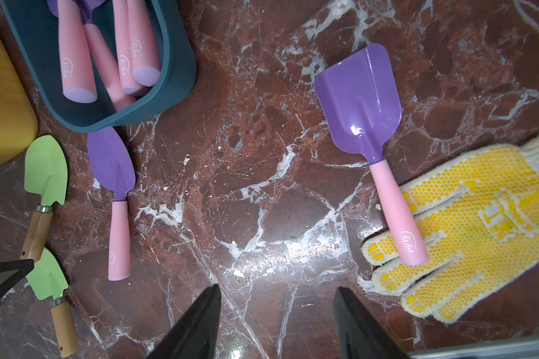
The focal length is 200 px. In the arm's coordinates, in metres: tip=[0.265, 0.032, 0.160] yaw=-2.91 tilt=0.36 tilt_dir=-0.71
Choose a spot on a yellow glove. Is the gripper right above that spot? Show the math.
Yellow glove: pixel (489, 206)
Going straight down, the gripper lands at: (305, 201)
Offset right in the picture ≈ 0.177 m
Offset up in the picture ≈ 0.011 m (measured parallel to the ground, though from here the point appears below the landing spot)
Picture right, in the arm's axes = (cos(yaw), sin(yaw)) = (cos(-2.91), sin(-2.91)) = (-0.973, -0.230)
Picture up, in the arm's axes = (-sin(yaw), cos(yaw)) = (0.230, -0.973)
Move = offset right * picture right + offset up * picture up = 0.177 * (-0.973, -0.230) + 0.011 * (0.230, -0.973) = (-0.170, -0.051) m
Goal = tip + move = (0.265, 0.032) + (-0.170, -0.051) = (0.095, -0.019) m
Length of the move = sqrt((-0.170)^2 + (-0.051)^2) = 0.177 m
Lined up (within 0.02 m)? 0.177 >= 0.02, so no
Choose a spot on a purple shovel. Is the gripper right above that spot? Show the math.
Purple shovel: pixel (109, 158)
Going straight down, the gripper lands at: (305, 201)
Offset right in the picture ≈ -0.274 m
Offset up in the picture ≈ 0.043 m
Picture right, in the arm's axes = (cos(yaw), sin(yaw)) = (cos(-2.91), sin(-2.91)) = (-0.973, -0.230)
Picture up, in the arm's axes = (-sin(yaw), cos(yaw)) = (0.230, -0.973)
Move = offset right * picture right + offset up * picture up = -0.274 * (-0.973, -0.230) + 0.043 * (0.230, -0.973) = (0.276, 0.021) m
Goal = tip + move = (0.265, 0.032) + (0.276, 0.021) = (0.541, 0.053) m
Length of the move = sqrt(0.276^2 + 0.021^2) = 0.277 m
Lined up (within 0.02 m)? 0.277 >= 0.02, so no
